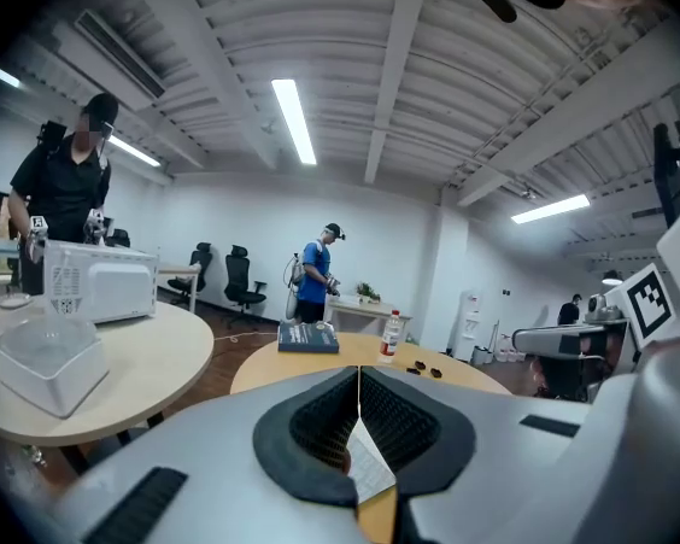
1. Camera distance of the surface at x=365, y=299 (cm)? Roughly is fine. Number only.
259
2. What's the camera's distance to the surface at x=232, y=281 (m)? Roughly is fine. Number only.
2.60
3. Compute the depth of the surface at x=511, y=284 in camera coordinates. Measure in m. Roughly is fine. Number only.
2.83
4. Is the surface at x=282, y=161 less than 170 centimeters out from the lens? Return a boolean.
False
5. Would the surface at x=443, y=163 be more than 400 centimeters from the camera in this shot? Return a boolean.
False
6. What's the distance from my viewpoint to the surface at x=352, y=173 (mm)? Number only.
2936
